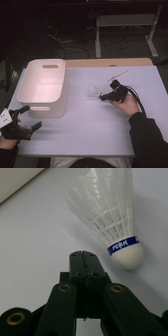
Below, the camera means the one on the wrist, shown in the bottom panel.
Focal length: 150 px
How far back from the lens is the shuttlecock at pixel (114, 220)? 10.8 cm
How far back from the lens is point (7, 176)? 19.1 cm
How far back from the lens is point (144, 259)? 13.7 cm
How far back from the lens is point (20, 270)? 16.1 cm
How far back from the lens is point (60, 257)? 15.7 cm
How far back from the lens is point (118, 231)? 10.4 cm
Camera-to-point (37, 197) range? 20.6 cm
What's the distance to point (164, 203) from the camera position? 15.8 cm
